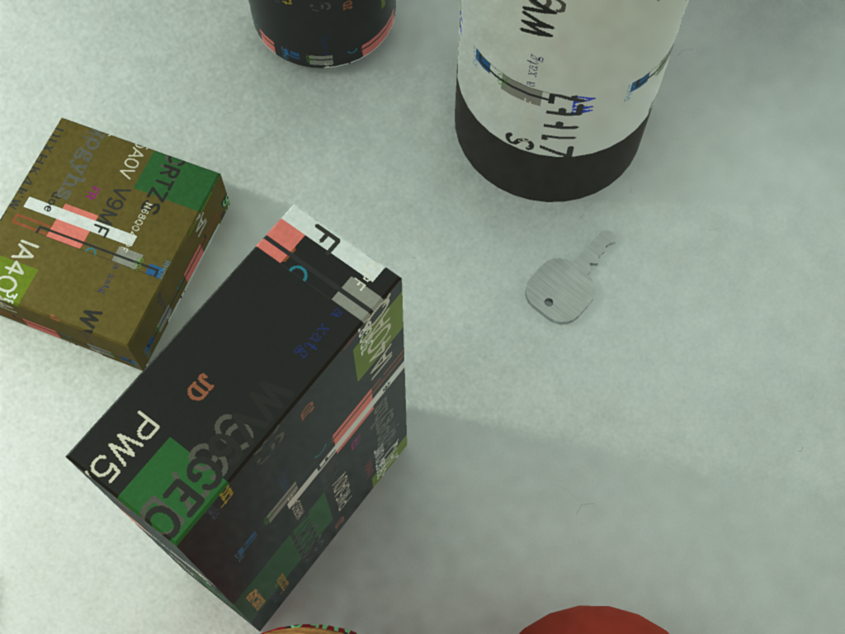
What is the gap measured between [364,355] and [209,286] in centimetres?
18.5

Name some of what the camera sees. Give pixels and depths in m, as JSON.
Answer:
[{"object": "box", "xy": [262, 417], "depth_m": 0.301}]

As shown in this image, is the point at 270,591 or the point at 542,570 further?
the point at 542,570

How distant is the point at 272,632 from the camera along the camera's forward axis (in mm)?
327

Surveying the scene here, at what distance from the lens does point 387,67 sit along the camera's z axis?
0.543m

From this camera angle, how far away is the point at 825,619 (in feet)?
1.457

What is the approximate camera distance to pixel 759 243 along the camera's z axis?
0.507 metres

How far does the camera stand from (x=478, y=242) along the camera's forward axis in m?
0.507

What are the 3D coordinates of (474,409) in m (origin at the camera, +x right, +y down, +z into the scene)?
(0.022, 0.039, 0.477)

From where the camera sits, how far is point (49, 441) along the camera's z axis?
0.471 metres

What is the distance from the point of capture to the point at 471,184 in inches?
20.42

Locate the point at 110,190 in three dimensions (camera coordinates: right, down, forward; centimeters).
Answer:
(-13.3, -5.4, 48.4)

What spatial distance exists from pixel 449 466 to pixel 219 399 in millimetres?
181

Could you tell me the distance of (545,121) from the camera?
1.493ft

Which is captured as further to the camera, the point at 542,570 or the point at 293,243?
the point at 542,570

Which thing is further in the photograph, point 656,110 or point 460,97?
point 656,110

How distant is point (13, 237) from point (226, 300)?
0.201m

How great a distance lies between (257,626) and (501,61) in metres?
0.234
